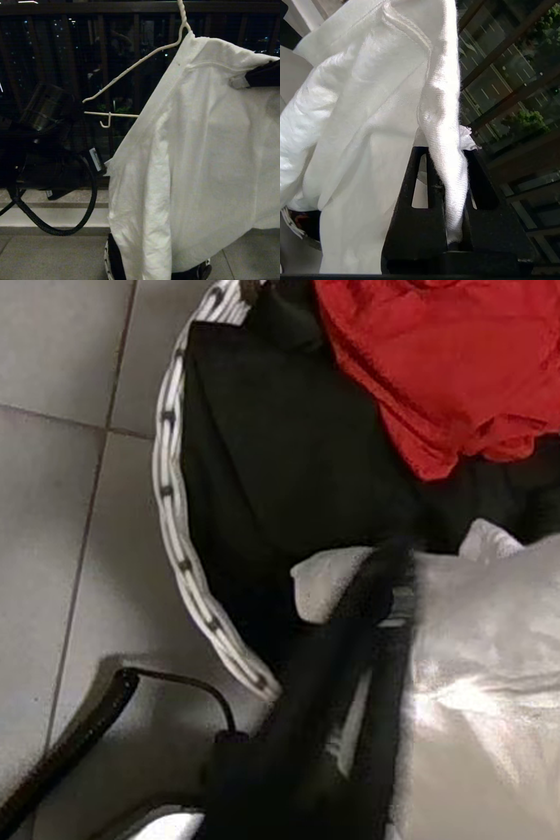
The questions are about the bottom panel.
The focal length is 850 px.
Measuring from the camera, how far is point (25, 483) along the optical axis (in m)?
0.83

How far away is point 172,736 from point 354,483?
386mm

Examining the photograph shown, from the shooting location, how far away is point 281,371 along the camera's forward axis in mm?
526

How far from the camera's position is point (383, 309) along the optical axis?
52.8cm

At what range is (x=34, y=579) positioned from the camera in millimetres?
825

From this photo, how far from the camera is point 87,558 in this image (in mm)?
835

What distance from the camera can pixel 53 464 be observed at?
0.84 metres

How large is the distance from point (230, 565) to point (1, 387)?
39.0 cm

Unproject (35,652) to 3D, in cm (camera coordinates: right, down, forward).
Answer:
(-20.8, 8.3, 82.2)

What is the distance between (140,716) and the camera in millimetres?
821

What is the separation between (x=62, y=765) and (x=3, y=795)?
0.183 ft

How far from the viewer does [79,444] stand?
840 mm

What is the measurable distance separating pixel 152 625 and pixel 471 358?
444 mm

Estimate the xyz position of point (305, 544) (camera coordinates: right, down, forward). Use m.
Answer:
(0.018, -0.010, 0.535)

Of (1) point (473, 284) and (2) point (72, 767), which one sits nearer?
(1) point (473, 284)

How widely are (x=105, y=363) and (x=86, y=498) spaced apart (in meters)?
0.13

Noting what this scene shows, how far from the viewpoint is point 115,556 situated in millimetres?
840

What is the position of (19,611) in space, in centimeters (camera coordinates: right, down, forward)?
(-22.0, 4.6, 82.1)

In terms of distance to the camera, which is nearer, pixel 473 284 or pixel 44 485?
pixel 473 284

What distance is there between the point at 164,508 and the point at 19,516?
354mm
